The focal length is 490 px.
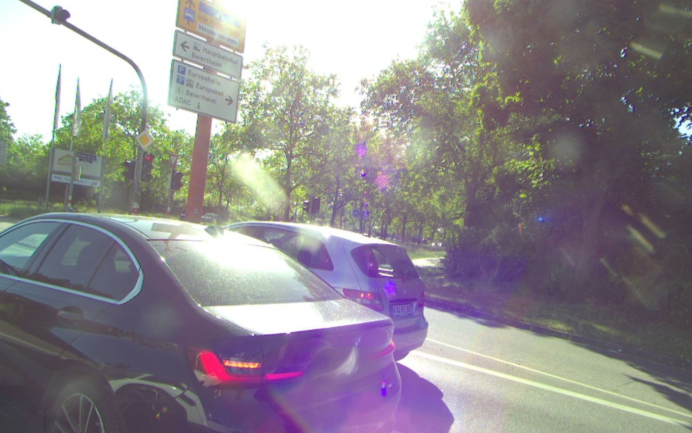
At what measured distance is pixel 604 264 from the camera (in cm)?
1388

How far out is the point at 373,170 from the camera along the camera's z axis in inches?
1220

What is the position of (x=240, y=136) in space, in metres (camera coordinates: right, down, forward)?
(-7.11, -5.19, 33.69)

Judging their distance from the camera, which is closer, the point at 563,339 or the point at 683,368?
the point at 683,368

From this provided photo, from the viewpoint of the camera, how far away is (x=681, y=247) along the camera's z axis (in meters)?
12.4

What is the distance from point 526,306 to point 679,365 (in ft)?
15.3

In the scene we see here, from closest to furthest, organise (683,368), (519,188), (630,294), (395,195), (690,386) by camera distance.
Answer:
1. (690,386)
2. (683,368)
3. (630,294)
4. (519,188)
5. (395,195)

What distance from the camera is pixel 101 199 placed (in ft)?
237

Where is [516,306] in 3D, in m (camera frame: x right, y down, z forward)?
(4.74, 2.40, 13.25)

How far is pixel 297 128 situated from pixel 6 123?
44429mm

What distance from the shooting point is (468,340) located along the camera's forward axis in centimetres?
877

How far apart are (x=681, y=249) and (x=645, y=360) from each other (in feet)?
15.3

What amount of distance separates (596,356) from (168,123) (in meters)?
38.2

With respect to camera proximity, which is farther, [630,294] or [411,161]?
[411,161]

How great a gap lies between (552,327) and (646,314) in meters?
2.82

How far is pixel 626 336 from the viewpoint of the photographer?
10.3 meters

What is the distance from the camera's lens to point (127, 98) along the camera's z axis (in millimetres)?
40098

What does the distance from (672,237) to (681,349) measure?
18.5ft

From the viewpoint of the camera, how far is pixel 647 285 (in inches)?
480

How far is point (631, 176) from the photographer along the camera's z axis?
10.9 m

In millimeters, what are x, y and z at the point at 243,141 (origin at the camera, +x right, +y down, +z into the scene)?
(-6971, -4887, 33806)

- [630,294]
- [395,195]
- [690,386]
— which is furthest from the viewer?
[395,195]

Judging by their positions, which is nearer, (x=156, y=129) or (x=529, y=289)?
(x=529, y=289)
